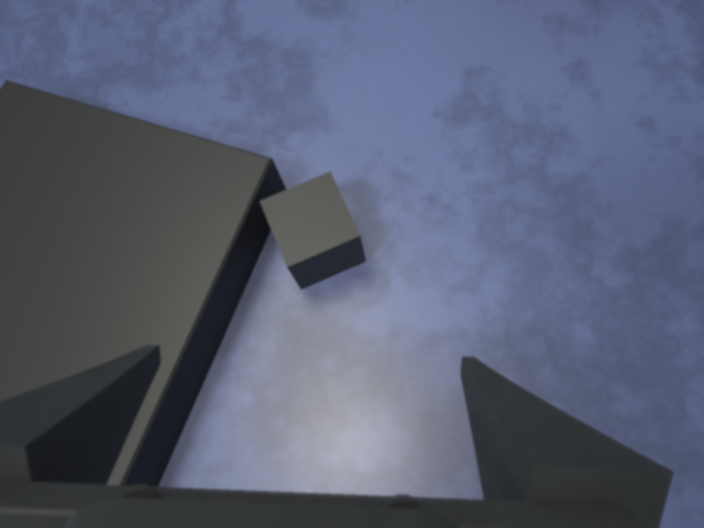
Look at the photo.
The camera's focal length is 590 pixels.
Q1. Using depth, how far is the box seen at (x=121, y=254) from the cube seen at (x=314, y=230) in cm?
A1. 5.9

Q2. Tell me which of the box seen at (x=121, y=254) and the surface at (x=675, y=17) is more distant from the lens.
A2. surface at (x=675, y=17)

Q3. Ranking the surface at (x=56, y=62) and the surface at (x=334, y=381) by distance from the camera, which comes out farther?
A3. surface at (x=56, y=62)

